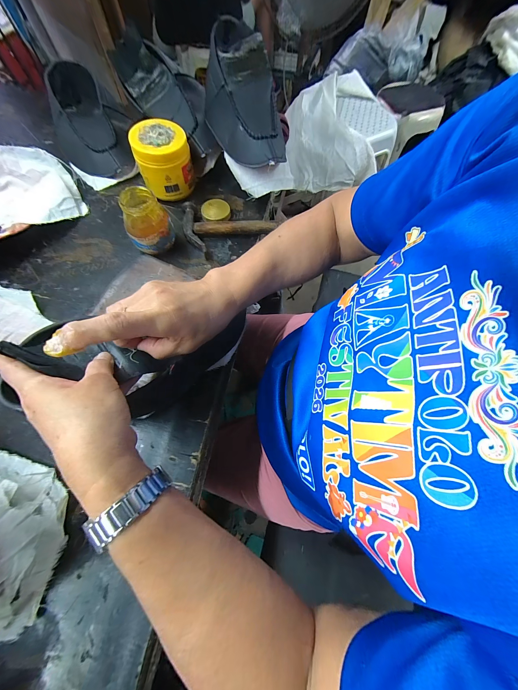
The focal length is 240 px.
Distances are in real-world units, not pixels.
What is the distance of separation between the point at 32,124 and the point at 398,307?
89.0 centimetres

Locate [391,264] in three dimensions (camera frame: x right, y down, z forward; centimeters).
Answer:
(11.3, -6.8, 20.3)

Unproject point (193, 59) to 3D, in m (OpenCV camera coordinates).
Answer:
(-0.317, -1.373, 1.146)

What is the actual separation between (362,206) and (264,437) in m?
0.33

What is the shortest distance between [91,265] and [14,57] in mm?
1908

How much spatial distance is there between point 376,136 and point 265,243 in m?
0.87

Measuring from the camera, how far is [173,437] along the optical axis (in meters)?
0.31

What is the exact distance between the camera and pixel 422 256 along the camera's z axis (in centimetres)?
18.0

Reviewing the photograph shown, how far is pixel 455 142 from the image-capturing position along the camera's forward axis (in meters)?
0.18

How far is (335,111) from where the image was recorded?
0.78 meters

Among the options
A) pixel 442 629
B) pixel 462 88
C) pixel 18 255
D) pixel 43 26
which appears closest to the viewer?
pixel 442 629

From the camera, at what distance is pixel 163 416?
31.9 centimetres

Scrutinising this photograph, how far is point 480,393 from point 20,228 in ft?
2.00

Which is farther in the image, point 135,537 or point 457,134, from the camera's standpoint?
point 457,134

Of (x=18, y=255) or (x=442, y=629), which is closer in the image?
(x=442, y=629)

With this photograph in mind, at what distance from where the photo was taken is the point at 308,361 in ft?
0.96

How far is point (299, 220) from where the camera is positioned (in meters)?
0.30

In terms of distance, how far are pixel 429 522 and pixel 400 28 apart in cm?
176.4

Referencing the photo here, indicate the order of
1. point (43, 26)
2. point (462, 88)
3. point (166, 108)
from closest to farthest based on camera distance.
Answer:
1. point (166, 108)
2. point (462, 88)
3. point (43, 26)

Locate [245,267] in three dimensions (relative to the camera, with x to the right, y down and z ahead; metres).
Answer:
(-0.016, -0.089, 0.272)

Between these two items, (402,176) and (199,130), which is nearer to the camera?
(402,176)

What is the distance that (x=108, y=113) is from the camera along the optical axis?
499mm

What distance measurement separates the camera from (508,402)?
0.12 meters
